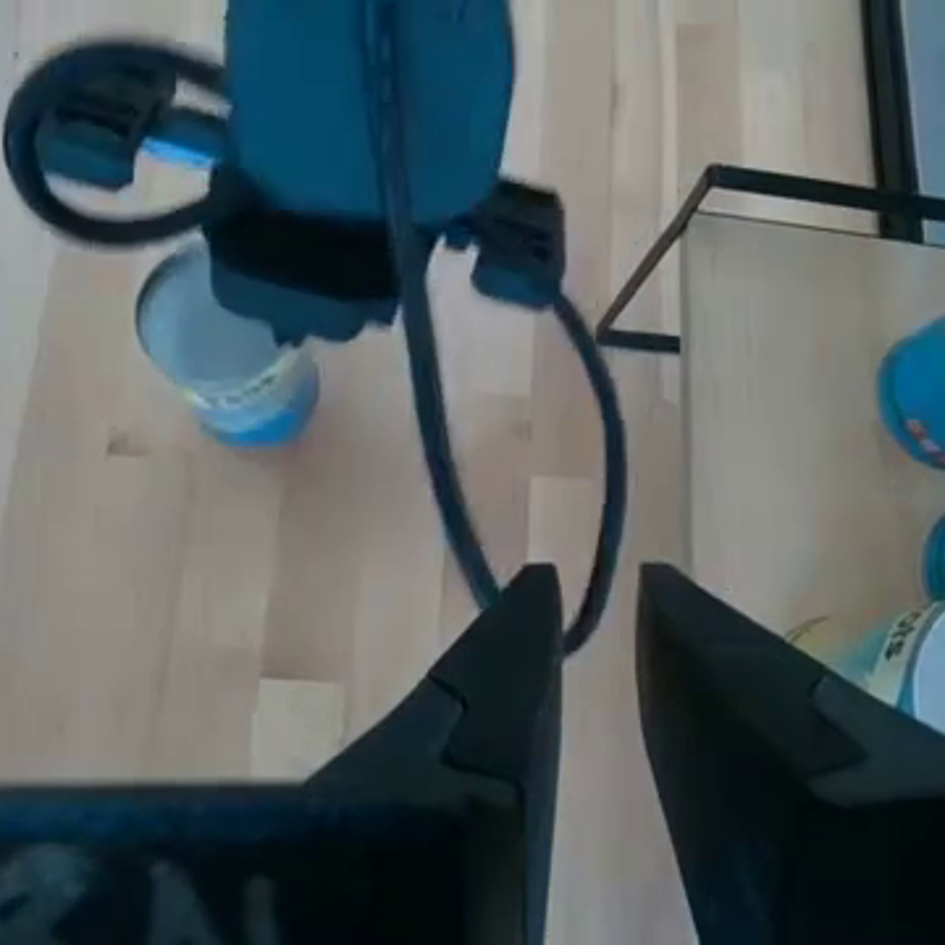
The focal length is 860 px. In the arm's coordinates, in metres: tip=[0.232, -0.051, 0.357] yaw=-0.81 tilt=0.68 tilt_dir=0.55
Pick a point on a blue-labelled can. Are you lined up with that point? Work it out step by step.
Blue-labelled can: at (245, 379)
Spot straight below the gripper: (412, 711)
Offset right in the picture ≈ -0.086 m
Offset up in the picture ≈ 0.136 m
Picture right, in the arm's axes = (cos(yaw), sin(yaw)) = (cos(-0.81), sin(-0.81)) = (0.689, -0.724)
Picture up, in the arm's axes = (-sin(yaw), cos(yaw)) = (0.724, 0.689)
Move = offset right × picture right + offset up × picture up = -0.086 × (0.689, -0.724) + 0.136 × (0.724, 0.689) = (0.039, 0.156) m
Target = tip + move = (0.232, -0.051) + (0.039, 0.156) = (0.271, 0.105) m
Distance to move = √(0.039² + 0.156²) = 0.161 m
Lined up (within 0.02 m)? 0.161 ≥ 0.02, so no
